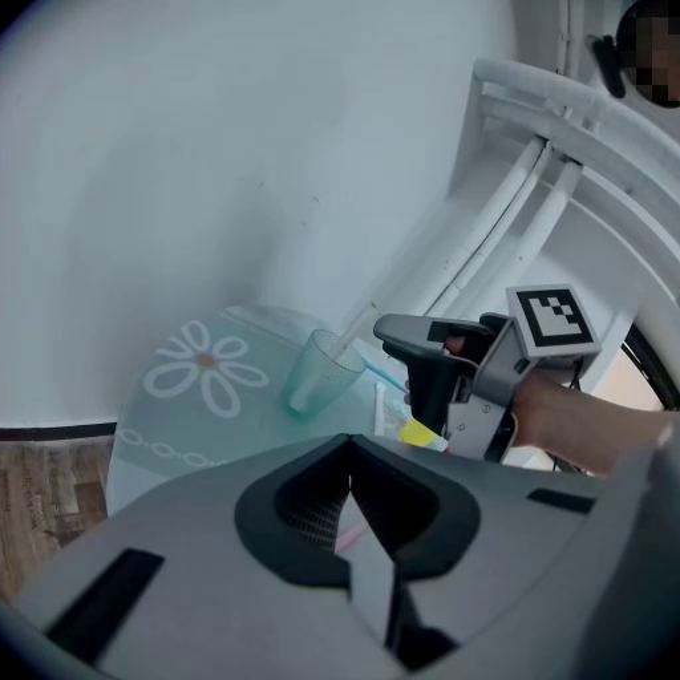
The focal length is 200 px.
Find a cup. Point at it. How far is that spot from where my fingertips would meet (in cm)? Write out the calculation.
Where the fingertips would meet: at (357, 431), depth ≈ 11.0 cm
Cup: at (320, 376), depth ≈ 20.9 cm
Ahead = object depth - fingertip depth = 20.9 - 11.0 = 9.9 cm
Right of the fingertips ≈ -3.2 cm
Down from the fingertips ≈ -1.4 cm
Distance = sqrt(ahead^2 + right^2 + down^2) = sqrt(9.9^2 + (-3.2)^2 + (-1.4)^2) = 10.5 cm
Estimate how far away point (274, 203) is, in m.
0.432
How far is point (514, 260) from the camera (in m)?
0.563
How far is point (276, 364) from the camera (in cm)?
30.1
